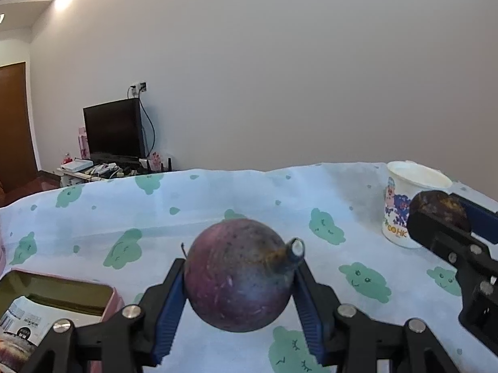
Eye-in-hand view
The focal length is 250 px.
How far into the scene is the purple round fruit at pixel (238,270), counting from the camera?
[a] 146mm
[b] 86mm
[b]

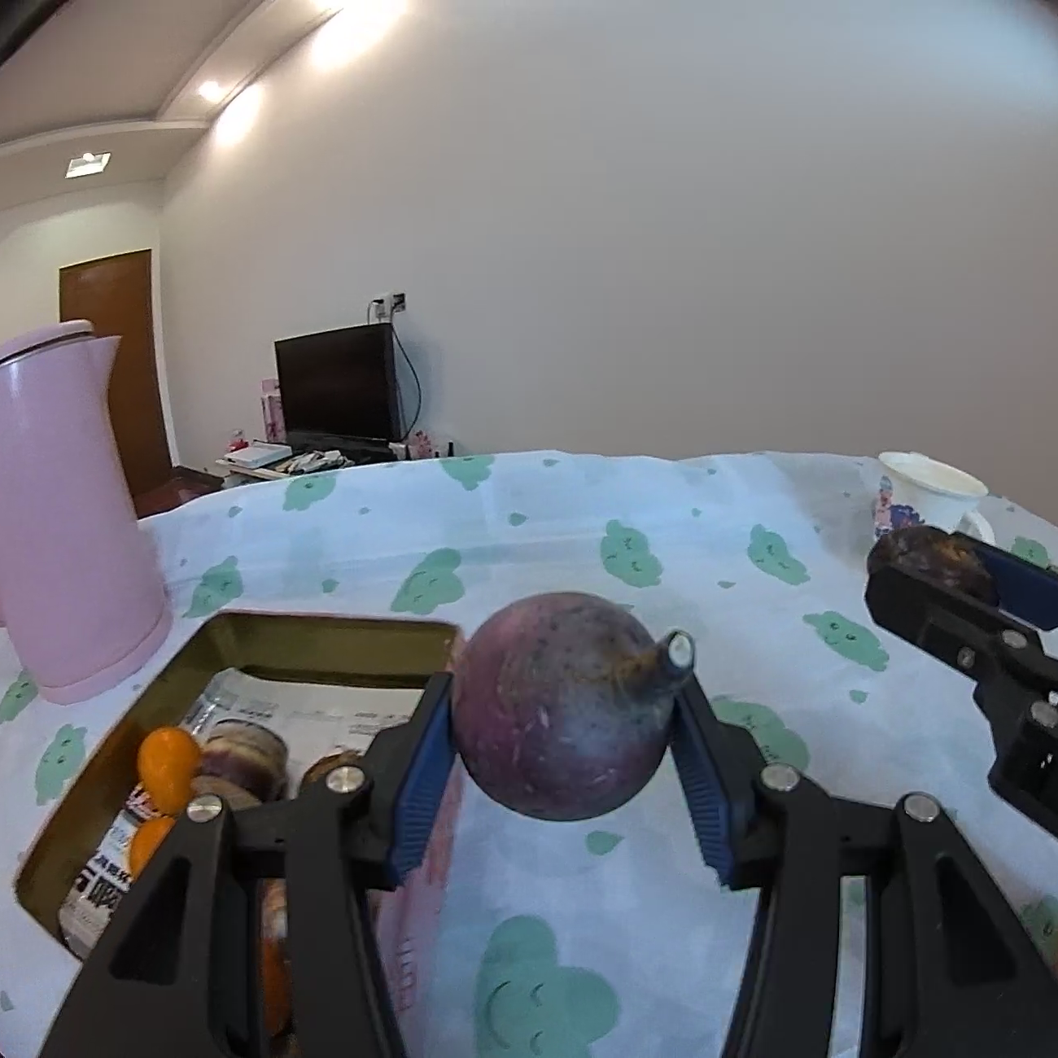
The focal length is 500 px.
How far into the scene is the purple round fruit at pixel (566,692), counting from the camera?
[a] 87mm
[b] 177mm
[a]

